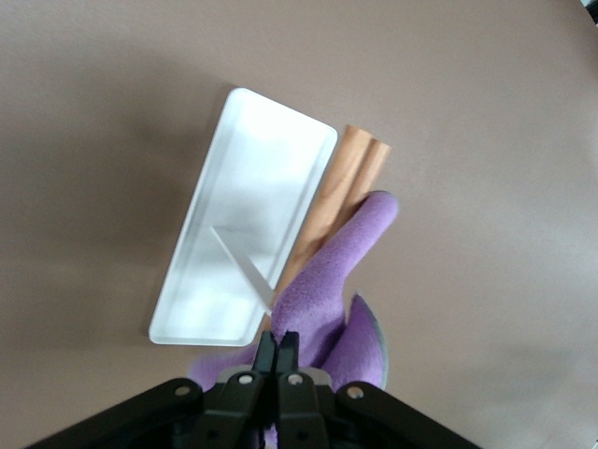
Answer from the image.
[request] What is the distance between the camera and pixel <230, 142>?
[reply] 11.7 inches
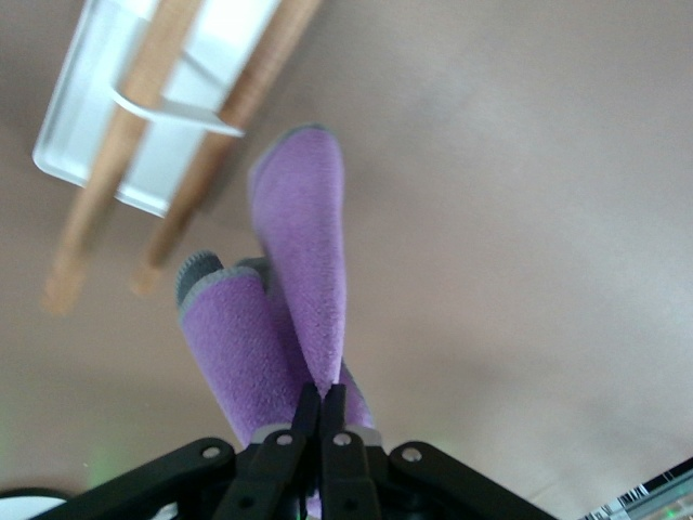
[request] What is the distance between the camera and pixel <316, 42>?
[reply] 11.4 inches
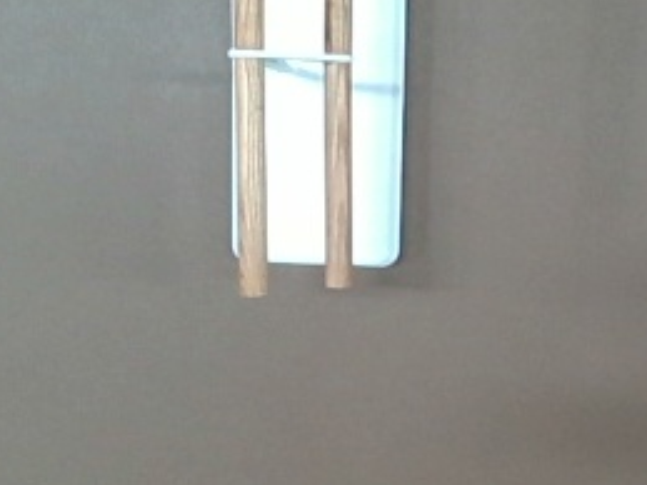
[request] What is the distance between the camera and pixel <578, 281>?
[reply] 23.6 inches
